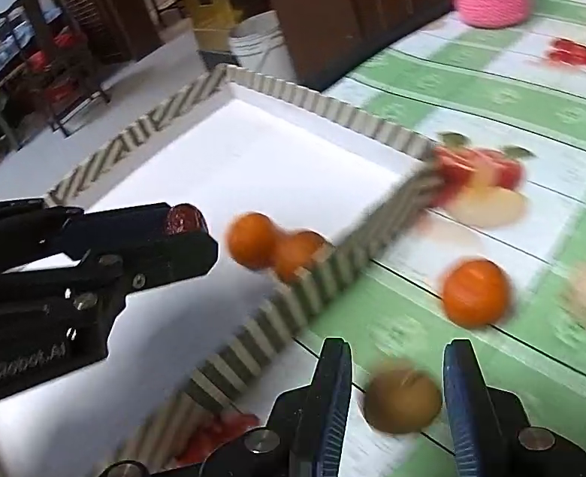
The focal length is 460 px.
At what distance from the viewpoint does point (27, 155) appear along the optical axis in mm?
2926

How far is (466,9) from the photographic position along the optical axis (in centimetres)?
39.6

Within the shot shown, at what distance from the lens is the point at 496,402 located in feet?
0.289

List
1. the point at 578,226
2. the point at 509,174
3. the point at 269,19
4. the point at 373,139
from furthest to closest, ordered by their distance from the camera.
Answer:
the point at 269,19 → the point at 373,139 → the point at 509,174 → the point at 578,226

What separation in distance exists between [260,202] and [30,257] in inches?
6.19

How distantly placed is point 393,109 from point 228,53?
2.003 meters

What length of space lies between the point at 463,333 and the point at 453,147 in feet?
0.461

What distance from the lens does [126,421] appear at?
8.73 inches

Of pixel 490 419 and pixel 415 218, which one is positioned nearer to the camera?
pixel 490 419

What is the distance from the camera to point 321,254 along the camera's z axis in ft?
0.697

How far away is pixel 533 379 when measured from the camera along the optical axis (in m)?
0.171

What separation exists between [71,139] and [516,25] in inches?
114.55

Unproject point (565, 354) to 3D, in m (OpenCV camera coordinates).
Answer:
(0.116, 0.052, 0.171)

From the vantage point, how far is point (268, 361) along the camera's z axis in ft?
0.723

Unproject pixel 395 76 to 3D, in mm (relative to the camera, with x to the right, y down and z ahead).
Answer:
(85, -141, 377)

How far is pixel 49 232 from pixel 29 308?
2.96 inches

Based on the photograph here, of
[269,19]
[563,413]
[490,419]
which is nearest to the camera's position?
[490,419]

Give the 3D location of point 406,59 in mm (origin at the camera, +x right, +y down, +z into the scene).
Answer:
(99, -166, 395)

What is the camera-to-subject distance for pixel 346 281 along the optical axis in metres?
0.237

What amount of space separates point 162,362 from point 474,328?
0.163 meters

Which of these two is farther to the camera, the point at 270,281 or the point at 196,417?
the point at 270,281

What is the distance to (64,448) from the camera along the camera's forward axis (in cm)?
22.3

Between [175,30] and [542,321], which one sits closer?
[542,321]
